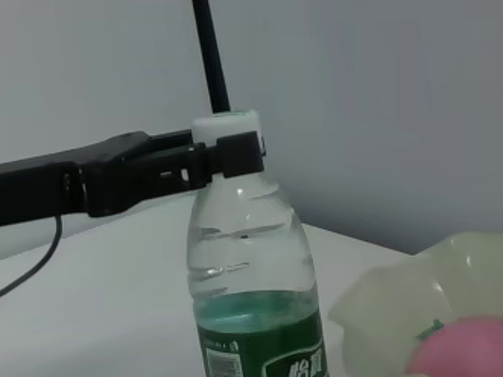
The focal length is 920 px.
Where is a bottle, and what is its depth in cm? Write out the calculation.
Location: (251, 262)
Endpoints: (200, 340), (320, 323)
Apparent size = sqrt((320 - 200)^2 + (340 - 323)^2) = 121 px
Actual size: about 5.5 cm
Distance from the camera = focal length * actual size / apparent size = 920 * 5.5 / 121 = 41.8 cm
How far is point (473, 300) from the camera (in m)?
0.526
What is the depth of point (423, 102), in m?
0.657
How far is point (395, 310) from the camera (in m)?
0.503
